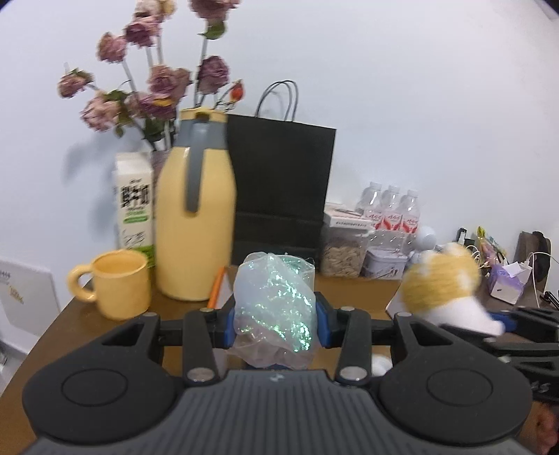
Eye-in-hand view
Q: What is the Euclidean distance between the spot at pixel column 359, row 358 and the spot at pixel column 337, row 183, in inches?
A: Approximately 24.8in
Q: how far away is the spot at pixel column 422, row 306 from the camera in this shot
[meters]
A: Approximately 0.175m
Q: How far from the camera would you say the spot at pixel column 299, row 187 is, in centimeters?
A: Approximately 53.4cm
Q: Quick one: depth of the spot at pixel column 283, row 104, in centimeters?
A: Approximately 58.3cm
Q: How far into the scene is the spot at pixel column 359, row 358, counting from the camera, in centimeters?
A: Approximately 6.8cm
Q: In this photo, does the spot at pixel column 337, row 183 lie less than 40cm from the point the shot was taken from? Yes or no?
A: No
